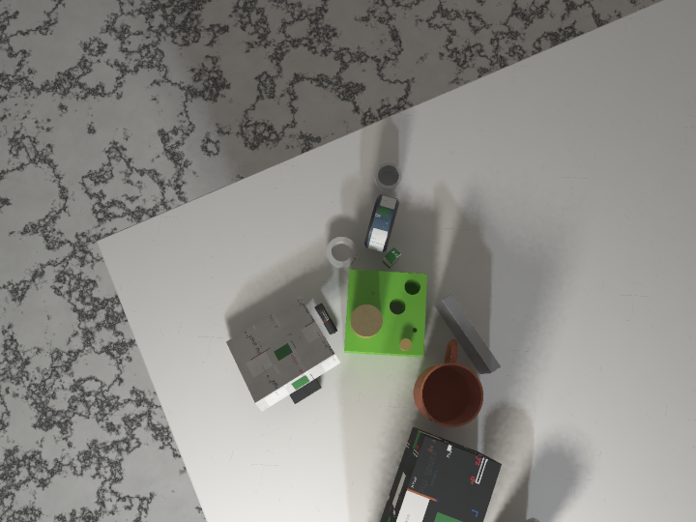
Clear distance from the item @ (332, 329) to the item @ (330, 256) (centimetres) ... 6.2 centimetres
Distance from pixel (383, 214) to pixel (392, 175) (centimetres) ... 11.9 centimetres
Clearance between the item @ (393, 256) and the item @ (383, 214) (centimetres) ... 0.6 centimetres
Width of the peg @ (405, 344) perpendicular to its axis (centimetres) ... 1.7 centimetres
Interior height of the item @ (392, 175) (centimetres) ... 3.3 centimetres
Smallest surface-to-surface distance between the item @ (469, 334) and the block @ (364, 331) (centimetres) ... 2.0 centimetres
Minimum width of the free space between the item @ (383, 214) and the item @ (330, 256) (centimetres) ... 1.5 centimetres
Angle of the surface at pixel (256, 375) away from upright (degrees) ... 57 deg
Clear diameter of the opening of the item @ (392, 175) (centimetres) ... 3.3 centimetres
